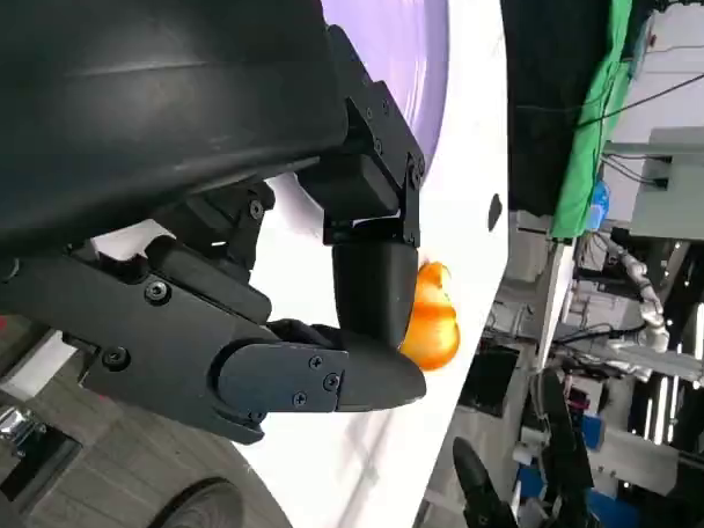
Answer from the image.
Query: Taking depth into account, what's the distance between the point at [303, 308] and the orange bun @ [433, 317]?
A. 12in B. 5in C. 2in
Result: B.
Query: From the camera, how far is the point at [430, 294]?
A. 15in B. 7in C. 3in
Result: A.
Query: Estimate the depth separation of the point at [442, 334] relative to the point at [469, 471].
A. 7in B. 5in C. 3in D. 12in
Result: C.
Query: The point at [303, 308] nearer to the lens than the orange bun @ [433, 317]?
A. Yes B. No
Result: A.
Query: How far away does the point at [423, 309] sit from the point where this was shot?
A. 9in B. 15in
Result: B.
